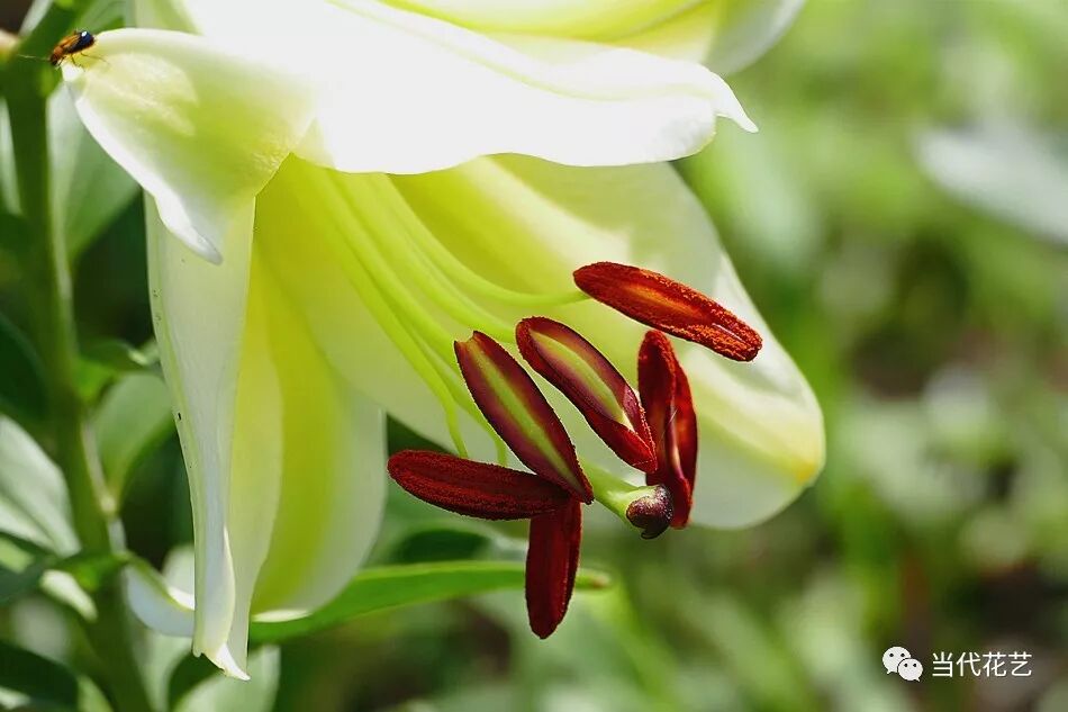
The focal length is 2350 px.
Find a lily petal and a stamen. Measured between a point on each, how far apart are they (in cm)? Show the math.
Lily petal: at (260, 445), depth ≈ 30.9 cm
Stamen: at (474, 486), depth ≈ 29.4 cm
Offset across the image ≈ 2.9 cm
Depth offset = 30.9 − 29.4 = 1.5 cm
Distance = √(offset across the image² + depth offset²) = √(2.9² + 1.5²) = 3.3 cm
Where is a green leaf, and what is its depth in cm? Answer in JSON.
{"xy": [408, 592], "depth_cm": 32.6}
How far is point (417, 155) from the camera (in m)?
0.272
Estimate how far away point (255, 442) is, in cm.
30.7
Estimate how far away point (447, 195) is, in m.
0.326
